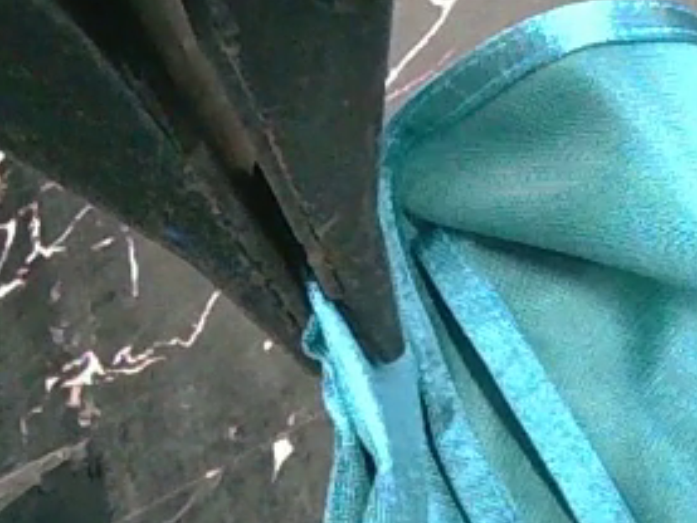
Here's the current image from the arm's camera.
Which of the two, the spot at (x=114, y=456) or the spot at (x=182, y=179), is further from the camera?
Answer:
spot at (x=114, y=456)
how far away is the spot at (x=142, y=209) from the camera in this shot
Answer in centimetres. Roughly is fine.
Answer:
12
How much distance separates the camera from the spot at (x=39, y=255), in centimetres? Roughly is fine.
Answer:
29
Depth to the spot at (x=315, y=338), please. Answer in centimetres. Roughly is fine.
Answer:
15
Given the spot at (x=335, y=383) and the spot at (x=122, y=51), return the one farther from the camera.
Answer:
spot at (x=335, y=383)
